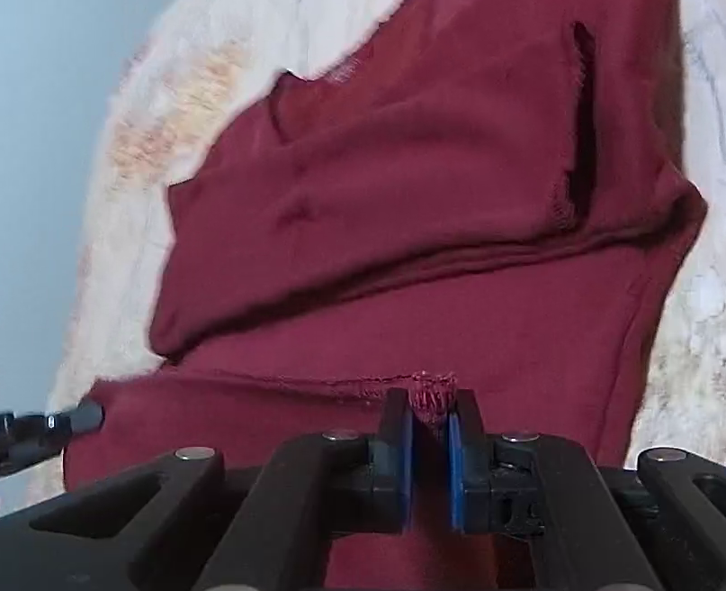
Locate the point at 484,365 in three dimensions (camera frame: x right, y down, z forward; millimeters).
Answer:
(45, 26, 244)

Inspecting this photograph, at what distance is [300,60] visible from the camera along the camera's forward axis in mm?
488

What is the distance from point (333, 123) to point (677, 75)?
239 millimetres

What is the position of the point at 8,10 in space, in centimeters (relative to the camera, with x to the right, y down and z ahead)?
(-95.5, -71.7, 147.4)

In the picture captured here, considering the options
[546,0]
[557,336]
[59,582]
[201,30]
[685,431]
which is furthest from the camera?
[201,30]

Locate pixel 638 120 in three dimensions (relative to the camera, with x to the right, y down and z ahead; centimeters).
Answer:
(9.3, -5.9, 20.7)

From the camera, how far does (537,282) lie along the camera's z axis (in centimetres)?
23.8

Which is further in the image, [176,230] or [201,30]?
[201,30]

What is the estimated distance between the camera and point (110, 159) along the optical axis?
77.0 centimetres

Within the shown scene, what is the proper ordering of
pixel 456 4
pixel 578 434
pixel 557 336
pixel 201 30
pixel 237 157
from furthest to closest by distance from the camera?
pixel 201 30
pixel 237 157
pixel 456 4
pixel 557 336
pixel 578 434

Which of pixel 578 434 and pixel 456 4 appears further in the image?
pixel 456 4

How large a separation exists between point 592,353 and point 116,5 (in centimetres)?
183.0

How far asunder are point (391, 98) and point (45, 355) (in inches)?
56.24

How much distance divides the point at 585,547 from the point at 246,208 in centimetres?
43.2

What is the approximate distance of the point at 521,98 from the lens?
0.852 feet

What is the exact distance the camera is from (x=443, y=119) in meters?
0.301

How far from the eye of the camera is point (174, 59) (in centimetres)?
69.5

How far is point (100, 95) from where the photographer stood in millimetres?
1629

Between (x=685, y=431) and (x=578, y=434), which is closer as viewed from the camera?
(x=685, y=431)

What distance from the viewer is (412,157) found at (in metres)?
0.324

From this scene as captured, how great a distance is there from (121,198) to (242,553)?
2.322ft

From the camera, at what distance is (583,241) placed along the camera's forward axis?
221 mm

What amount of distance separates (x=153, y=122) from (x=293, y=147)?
0.337 meters
